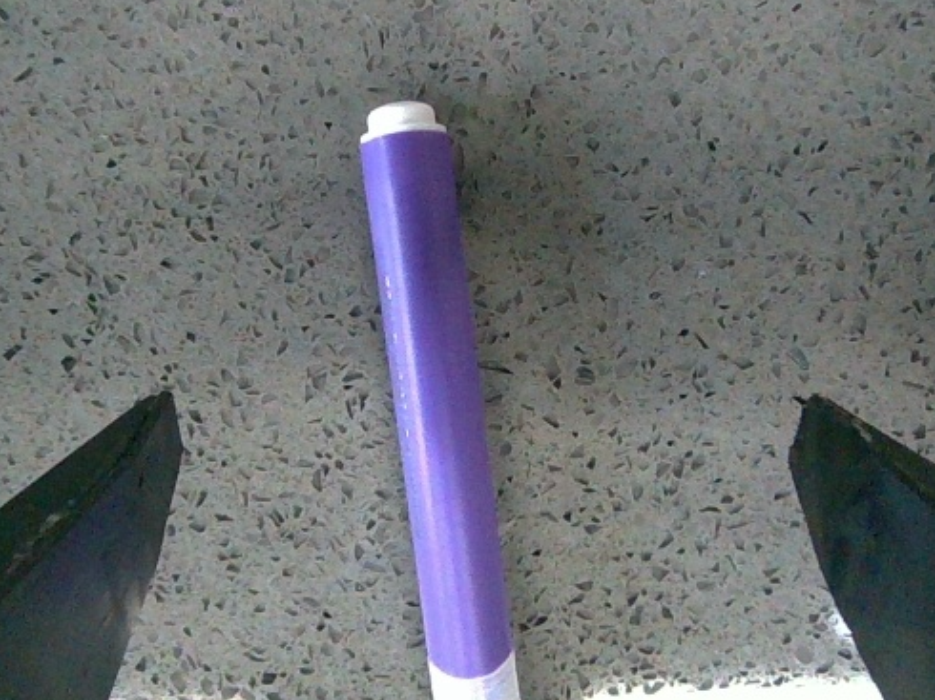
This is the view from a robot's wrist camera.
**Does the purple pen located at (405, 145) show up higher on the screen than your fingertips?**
Yes

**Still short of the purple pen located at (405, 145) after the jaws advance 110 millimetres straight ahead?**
No

